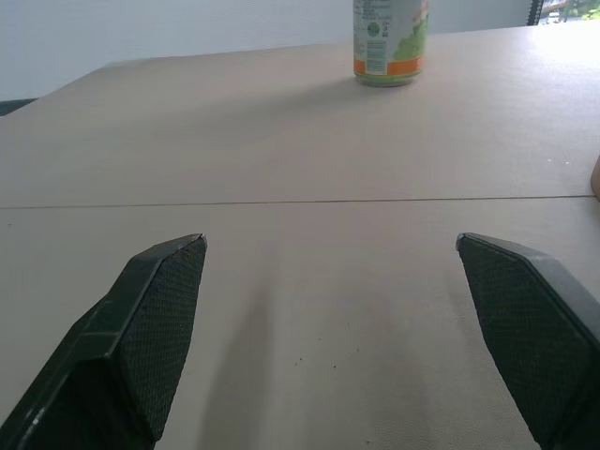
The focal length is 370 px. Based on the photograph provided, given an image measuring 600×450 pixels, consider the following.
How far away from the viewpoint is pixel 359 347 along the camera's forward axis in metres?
0.128

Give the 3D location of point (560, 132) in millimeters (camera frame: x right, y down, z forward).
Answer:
(173, -63, 241)

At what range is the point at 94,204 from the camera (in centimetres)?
23.5

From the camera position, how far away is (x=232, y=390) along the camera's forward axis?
0.120 meters

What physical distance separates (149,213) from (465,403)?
7.40 inches

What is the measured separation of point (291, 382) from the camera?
12.0 cm

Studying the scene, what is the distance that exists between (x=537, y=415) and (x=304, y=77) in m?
0.398

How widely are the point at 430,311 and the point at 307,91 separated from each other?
291 mm

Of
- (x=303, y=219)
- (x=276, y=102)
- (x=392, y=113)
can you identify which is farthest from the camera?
(x=276, y=102)

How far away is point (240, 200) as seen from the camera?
219 millimetres

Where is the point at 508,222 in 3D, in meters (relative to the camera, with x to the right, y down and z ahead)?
(0.100, -0.002, 0.174)

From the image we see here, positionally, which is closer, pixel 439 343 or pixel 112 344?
pixel 112 344

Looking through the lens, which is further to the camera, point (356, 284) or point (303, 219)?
point (303, 219)

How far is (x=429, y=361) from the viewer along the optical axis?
0.119 m

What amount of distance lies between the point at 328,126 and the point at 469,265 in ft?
0.713

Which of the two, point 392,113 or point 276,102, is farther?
point 276,102

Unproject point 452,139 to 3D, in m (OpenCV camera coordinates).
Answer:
(0.105, -0.060, 0.251)

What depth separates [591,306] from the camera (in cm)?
6.2

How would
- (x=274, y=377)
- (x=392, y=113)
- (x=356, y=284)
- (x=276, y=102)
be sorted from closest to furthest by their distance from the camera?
(x=274, y=377) → (x=356, y=284) → (x=392, y=113) → (x=276, y=102)

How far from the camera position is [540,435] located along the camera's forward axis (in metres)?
0.067

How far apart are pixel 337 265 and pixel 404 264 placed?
29 mm

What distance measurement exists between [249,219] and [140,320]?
13.8cm

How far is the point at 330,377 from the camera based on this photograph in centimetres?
12.0
